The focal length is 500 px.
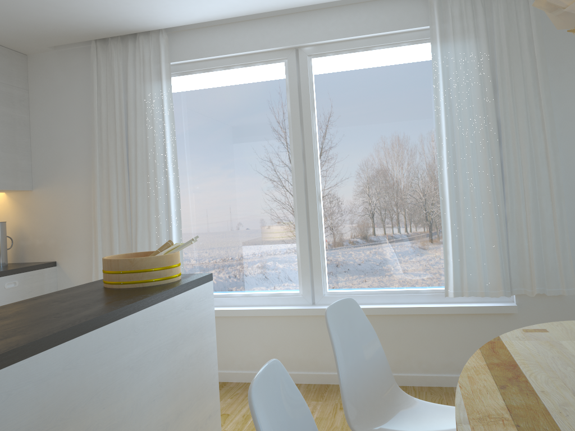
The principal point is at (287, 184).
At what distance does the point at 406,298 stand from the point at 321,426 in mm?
1068

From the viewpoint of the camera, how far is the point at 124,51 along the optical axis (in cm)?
397

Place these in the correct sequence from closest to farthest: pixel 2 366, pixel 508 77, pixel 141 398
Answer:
pixel 2 366 → pixel 141 398 → pixel 508 77

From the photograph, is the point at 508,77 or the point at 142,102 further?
the point at 142,102

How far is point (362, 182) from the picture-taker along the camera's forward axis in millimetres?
3613

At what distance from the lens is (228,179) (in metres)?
3.86

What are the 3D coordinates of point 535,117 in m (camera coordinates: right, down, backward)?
(1.60, -0.43, -3.21)

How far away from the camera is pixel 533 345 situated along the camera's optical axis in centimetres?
179

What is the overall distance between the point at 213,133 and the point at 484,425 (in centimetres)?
306

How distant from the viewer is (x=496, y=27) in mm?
3278

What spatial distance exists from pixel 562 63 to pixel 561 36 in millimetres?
182

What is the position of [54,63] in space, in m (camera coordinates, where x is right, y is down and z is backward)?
(-1.95, -1.01, -4.15)

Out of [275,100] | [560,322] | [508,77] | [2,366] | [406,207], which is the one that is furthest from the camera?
[275,100]

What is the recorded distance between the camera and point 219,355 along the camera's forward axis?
3740 millimetres

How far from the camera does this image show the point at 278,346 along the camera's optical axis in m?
3.63

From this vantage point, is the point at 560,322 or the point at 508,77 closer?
the point at 560,322

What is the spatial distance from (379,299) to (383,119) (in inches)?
51.0

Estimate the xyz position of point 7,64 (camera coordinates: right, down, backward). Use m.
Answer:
(-2.26, -0.96, -4.00)

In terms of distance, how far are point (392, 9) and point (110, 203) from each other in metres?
2.56

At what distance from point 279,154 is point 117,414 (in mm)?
2329

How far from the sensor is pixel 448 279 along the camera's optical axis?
10.9 ft

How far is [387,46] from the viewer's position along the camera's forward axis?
11.8 feet

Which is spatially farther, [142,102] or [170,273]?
[142,102]
